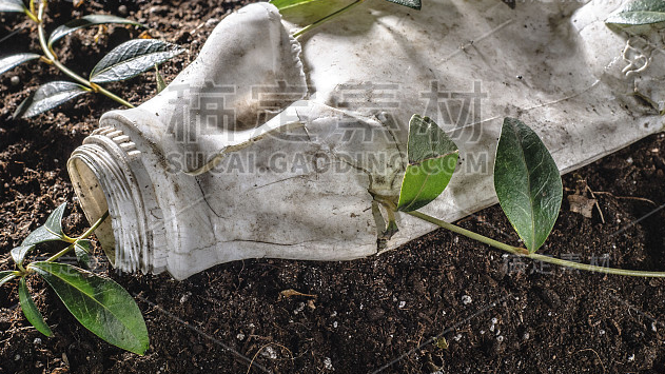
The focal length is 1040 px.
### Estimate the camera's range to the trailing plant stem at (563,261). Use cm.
approx. 30.5 centimeters

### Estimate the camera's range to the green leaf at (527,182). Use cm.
approx. 29.5 centimeters

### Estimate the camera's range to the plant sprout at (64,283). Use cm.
approx. 29.8 centimeters

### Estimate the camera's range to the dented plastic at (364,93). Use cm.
approx. 30.4 centimeters

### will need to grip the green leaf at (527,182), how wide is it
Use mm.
approx. 18 millimeters

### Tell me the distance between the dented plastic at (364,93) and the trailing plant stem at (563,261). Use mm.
approx. 77 millimeters

